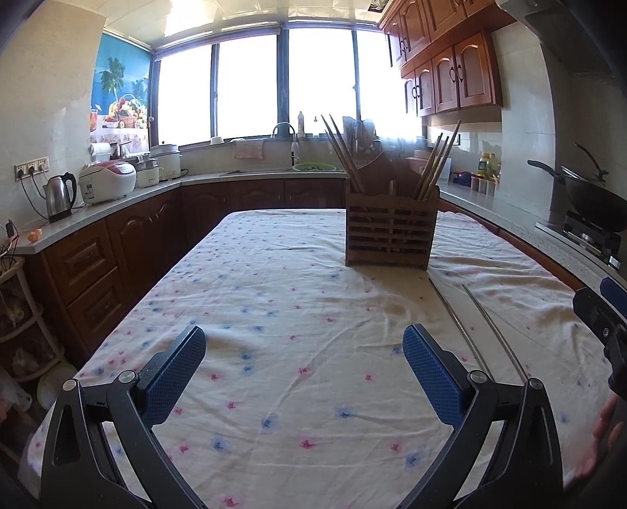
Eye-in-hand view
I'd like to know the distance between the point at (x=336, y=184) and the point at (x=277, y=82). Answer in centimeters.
About 123.7 cm.
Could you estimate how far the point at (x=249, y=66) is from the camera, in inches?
About 65.8 in.
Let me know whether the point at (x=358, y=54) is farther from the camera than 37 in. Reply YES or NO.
YES.
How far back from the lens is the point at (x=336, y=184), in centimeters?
About 140.1 cm.
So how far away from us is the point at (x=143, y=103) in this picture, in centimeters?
About 158.7 cm.
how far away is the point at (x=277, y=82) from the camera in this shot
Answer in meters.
About 1.733 m.
